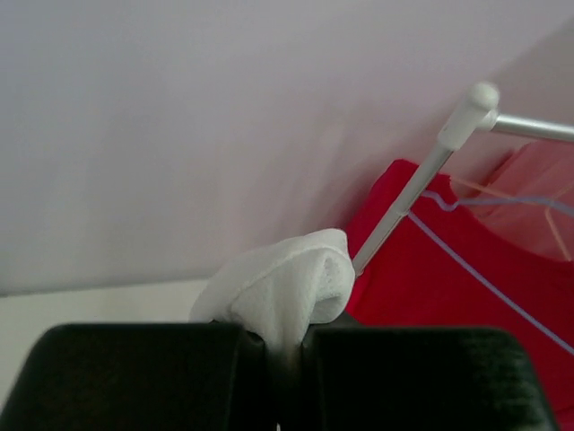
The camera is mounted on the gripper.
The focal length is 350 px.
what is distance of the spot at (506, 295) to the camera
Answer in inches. 19.0 inches
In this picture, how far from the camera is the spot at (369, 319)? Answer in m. 0.673 metres
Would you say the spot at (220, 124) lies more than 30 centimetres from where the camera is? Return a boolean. True
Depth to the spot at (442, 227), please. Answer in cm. 53.1 centimetres
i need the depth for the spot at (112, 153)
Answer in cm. 47.5 centimetres
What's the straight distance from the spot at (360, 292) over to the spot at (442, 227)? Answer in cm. 20.7 centimetres
